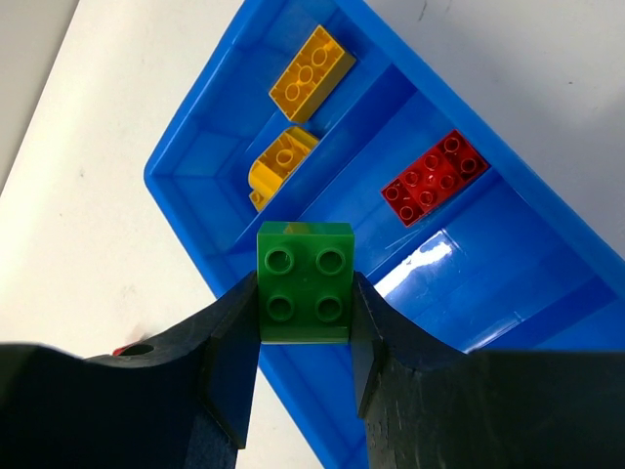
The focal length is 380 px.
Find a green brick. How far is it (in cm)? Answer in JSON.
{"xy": [305, 258], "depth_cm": 12.5}
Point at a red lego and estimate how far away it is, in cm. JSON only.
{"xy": [452, 163], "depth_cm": 23.5}
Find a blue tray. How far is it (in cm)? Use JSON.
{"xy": [502, 269], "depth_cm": 24.4}
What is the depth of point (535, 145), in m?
0.234
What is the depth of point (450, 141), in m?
0.234
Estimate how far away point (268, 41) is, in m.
0.258
